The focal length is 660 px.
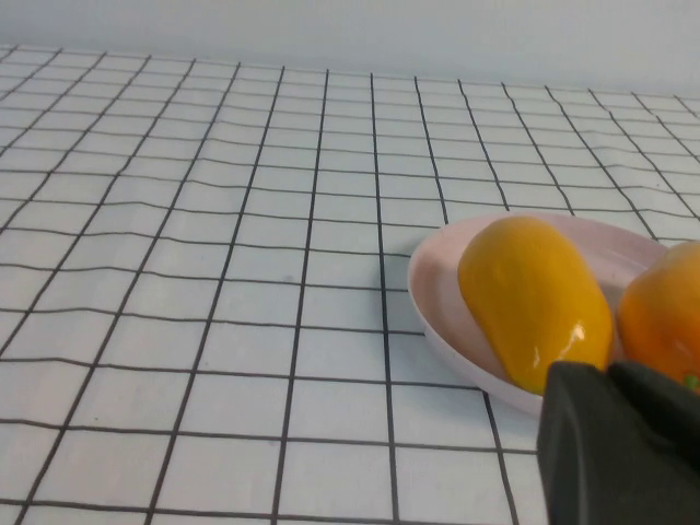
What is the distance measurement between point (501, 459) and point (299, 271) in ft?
0.56

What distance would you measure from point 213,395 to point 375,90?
0.46m

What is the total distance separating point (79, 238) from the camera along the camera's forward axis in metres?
0.43

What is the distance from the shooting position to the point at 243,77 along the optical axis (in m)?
0.70

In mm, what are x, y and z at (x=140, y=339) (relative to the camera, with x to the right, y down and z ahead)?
(-109, 36, 350)

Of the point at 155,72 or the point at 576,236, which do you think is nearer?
the point at 576,236

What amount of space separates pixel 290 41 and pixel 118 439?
52.3 centimetres

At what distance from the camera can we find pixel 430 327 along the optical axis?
13.25 inches

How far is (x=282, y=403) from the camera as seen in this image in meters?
0.32

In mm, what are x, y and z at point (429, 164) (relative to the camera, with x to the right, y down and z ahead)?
(69, -89, 550)

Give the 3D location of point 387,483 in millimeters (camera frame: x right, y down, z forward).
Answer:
(18, 91, 283)

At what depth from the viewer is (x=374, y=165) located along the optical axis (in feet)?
1.78

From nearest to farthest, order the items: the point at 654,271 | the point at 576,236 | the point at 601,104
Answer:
1. the point at 654,271
2. the point at 576,236
3. the point at 601,104

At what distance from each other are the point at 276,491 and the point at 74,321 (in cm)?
15.7

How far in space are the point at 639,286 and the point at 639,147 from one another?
325 millimetres

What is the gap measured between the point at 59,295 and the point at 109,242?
5.9cm

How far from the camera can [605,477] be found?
73 mm

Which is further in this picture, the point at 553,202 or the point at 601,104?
the point at 601,104

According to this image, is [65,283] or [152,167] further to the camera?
[152,167]

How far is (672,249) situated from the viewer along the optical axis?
14.09 inches

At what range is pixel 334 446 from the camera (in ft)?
0.98

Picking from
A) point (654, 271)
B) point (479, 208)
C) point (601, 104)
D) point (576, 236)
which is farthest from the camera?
point (601, 104)

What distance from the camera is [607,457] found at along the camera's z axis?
0.255 ft
